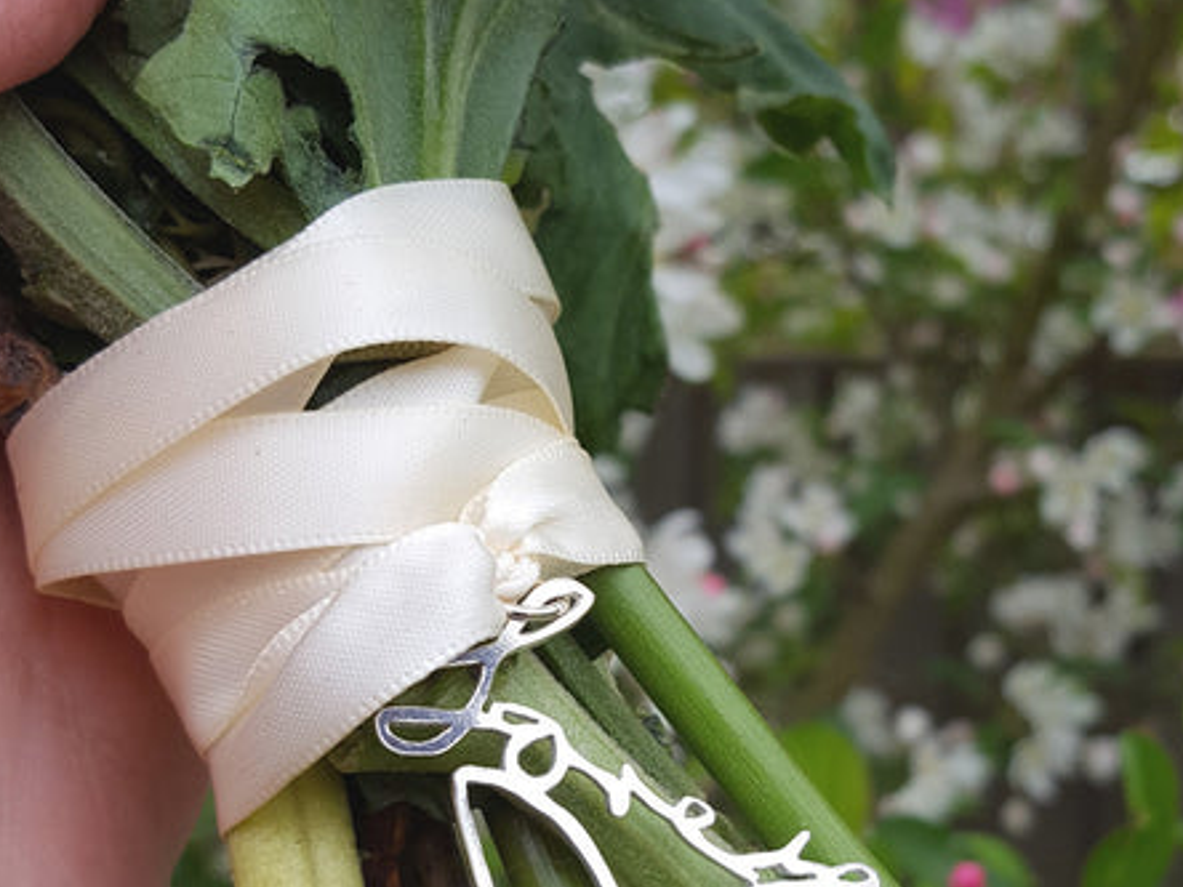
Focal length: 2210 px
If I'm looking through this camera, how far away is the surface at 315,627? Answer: 7.3 inches.
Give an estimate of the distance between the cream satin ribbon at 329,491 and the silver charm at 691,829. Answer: 1.7 inches.
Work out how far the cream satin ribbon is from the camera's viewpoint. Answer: 7.4 inches.
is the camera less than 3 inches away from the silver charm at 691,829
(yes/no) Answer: No.
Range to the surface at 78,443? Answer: 7.6 inches.
